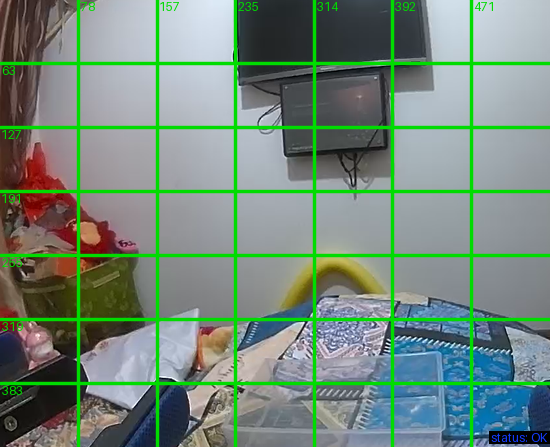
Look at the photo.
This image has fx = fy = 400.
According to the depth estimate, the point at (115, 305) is 5.7 feet from the camera.
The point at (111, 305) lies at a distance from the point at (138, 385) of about 2.8 feet.
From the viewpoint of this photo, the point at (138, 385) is 3.1 feet away.
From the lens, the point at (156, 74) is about 5.7 feet away.
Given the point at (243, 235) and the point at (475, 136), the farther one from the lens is the point at (243, 235).
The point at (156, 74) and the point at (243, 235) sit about 2.8 feet from each other.
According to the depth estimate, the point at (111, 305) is 5.6 feet from the camera.
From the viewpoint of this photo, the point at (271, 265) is 5.6 feet away.
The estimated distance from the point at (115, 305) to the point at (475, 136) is 5.5 feet.
